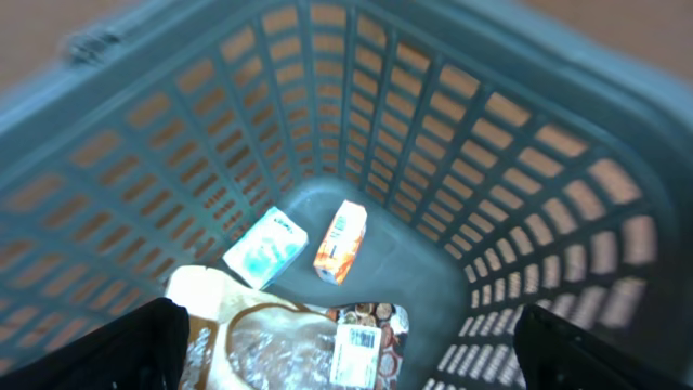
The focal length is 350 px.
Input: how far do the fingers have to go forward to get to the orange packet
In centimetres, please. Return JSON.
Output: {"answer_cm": 20.9}
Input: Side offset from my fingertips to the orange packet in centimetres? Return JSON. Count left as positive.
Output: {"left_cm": 0.7}
